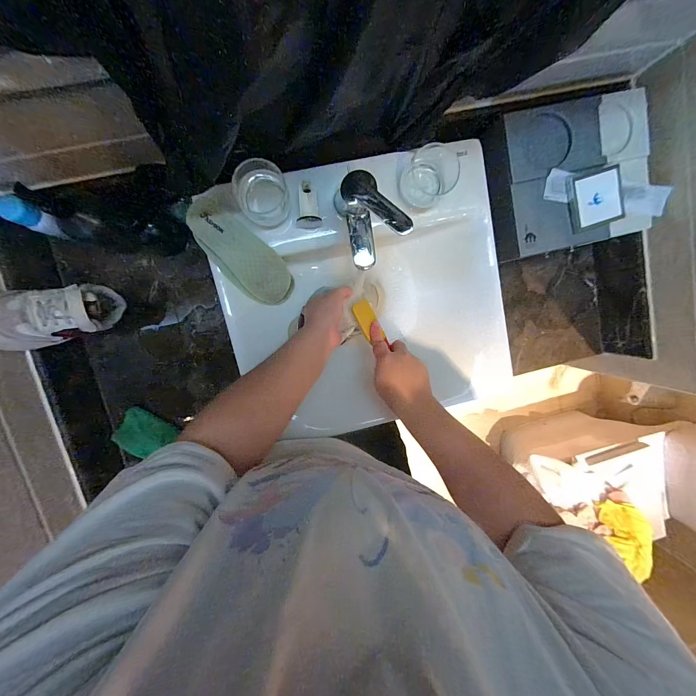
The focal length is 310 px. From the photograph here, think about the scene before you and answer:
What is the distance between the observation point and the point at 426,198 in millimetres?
494

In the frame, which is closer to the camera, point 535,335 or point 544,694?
point 544,694

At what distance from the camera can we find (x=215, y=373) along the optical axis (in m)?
0.652

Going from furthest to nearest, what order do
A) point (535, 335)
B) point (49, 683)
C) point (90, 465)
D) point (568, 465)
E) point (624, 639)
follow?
1. point (568, 465)
2. point (535, 335)
3. point (90, 465)
4. point (624, 639)
5. point (49, 683)

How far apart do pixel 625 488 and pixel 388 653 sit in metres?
1.379

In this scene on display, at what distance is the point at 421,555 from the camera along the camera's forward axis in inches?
8.72

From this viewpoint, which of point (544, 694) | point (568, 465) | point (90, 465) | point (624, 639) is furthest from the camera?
point (568, 465)

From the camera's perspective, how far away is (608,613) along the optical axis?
0.226 m

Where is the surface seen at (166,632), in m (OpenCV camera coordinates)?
(-0.090, 0.142, 0.157)

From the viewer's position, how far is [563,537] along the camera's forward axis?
12.43 inches

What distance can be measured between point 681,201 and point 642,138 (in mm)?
126

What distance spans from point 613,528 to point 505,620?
3.575ft

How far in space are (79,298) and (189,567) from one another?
1.566 feet

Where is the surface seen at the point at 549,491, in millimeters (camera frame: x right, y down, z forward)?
(692, 492, 1058)

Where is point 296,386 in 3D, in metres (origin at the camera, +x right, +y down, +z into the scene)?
(-0.070, 0.051, 0.424)

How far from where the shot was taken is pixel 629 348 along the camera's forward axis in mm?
663

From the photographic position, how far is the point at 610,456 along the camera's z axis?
108.4 cm

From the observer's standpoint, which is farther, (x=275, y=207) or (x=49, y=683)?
(x=275, y=207)

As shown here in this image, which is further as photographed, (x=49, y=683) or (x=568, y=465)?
(x=568, y=465)

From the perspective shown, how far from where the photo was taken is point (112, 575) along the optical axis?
0.590 feet

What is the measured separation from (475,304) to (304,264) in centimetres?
32.1

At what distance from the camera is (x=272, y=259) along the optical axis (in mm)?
499

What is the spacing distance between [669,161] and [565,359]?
403 mm
